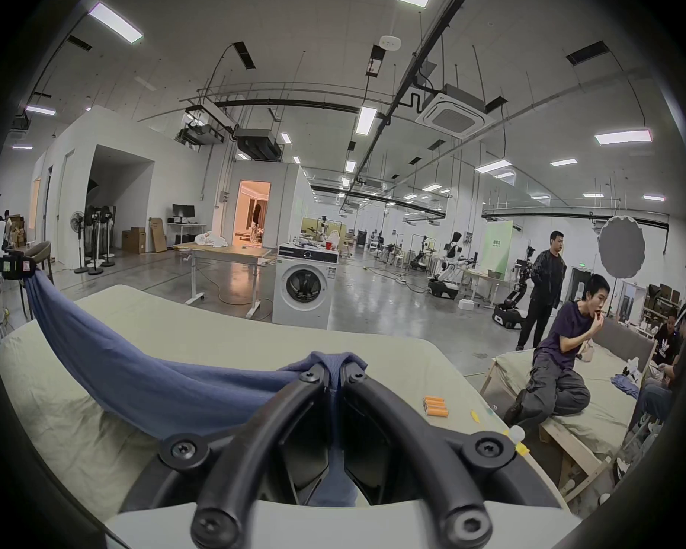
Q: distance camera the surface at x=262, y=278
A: approx. 3.878 meters
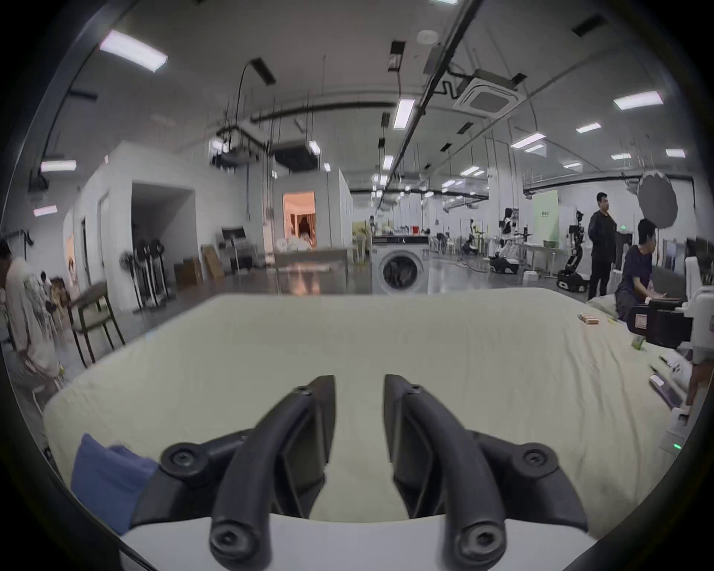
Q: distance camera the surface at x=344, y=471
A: approx. 0.216 meters
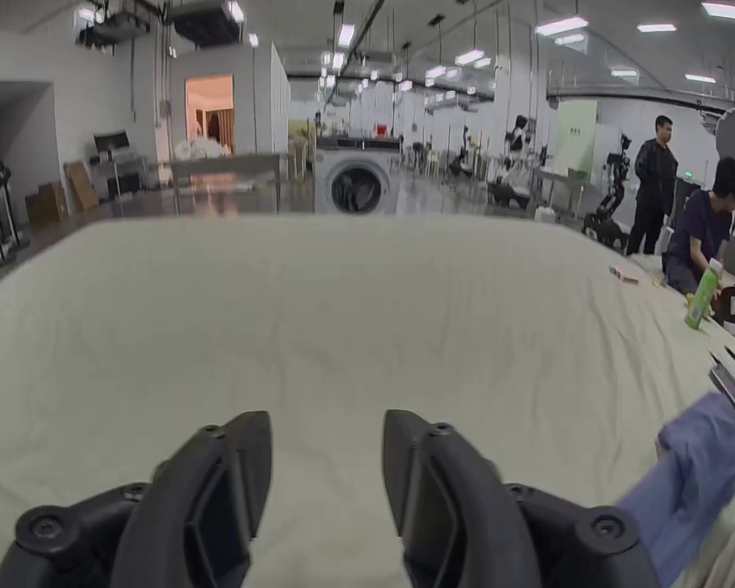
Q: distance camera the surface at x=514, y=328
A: approx. 0.471 meters
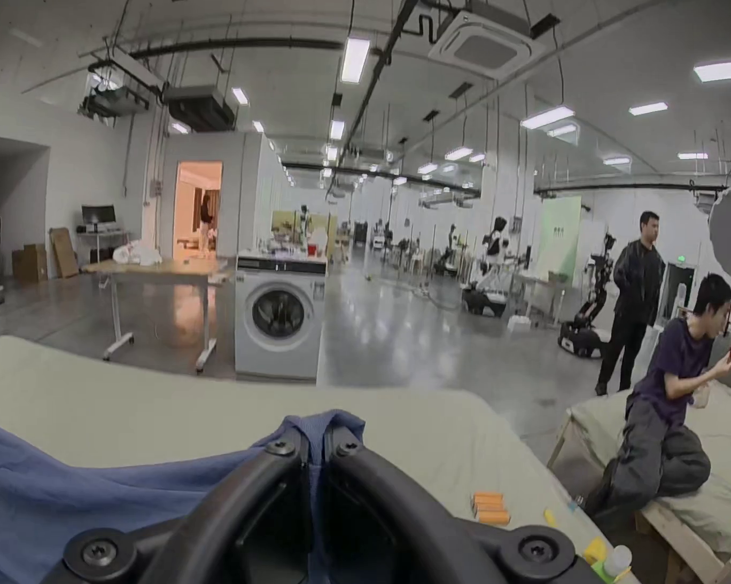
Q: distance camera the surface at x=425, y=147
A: approx. 8.065 meters
